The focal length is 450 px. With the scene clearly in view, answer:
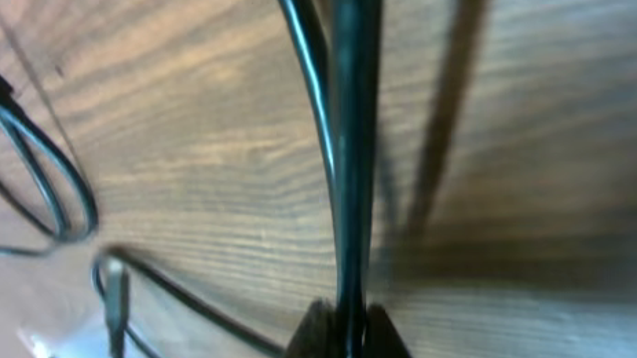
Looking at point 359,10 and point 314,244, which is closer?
point 359,10

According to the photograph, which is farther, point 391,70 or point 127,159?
point 127,159

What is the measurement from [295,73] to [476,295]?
0.06 meters

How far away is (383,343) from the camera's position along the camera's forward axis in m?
0.07

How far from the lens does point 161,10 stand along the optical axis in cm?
9.7

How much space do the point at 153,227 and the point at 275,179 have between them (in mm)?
88

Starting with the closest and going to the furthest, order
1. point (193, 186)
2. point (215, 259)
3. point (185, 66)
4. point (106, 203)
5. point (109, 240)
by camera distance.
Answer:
point (185, 66) < point (193, 186) < point (215, 259) < point (106, 203) < point (109, 240)

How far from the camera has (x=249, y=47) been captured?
0.09 metres

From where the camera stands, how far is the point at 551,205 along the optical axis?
6.4 centimetres

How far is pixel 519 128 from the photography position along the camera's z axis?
0.198 feet

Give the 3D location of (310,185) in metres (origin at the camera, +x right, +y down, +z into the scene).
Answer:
(-0.002, 0.001, 0.099)

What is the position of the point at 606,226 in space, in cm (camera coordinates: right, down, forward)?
(4.1, 0.7, 6.0)

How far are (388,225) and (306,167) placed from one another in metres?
0.02

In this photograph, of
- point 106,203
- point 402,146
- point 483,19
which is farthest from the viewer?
point 106,203

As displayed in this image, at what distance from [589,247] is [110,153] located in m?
0.15

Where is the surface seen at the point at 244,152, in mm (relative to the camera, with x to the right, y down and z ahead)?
(-17, -6, 108)

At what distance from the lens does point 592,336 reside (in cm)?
7.3

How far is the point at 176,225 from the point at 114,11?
0.07 m

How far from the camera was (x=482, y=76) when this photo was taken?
60mm

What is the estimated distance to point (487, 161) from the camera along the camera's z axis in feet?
0.22

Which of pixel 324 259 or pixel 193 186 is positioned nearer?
pixel 324 259

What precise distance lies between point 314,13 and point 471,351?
77 millimetres

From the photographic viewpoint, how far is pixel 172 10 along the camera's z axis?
9.5 cm
